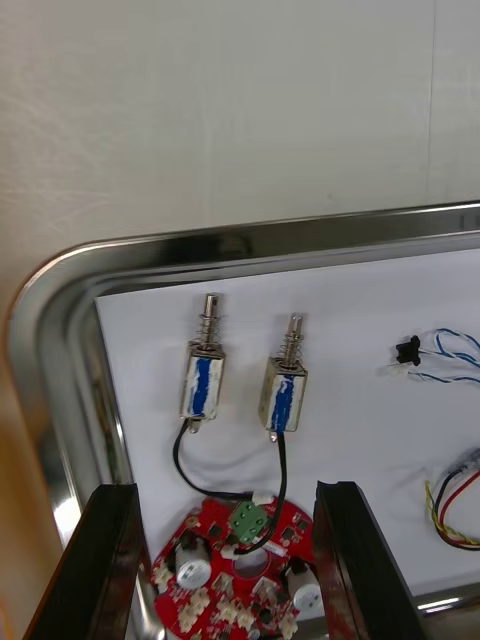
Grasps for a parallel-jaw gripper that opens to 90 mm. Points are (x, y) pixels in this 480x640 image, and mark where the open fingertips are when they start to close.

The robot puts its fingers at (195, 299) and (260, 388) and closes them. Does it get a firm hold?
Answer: No

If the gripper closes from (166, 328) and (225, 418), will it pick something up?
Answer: Yes

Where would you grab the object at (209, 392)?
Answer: [[161, 346], [247, 356]]

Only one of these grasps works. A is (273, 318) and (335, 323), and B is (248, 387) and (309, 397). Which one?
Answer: B

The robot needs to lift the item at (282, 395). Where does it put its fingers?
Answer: [[240, 374], [322, 377]]

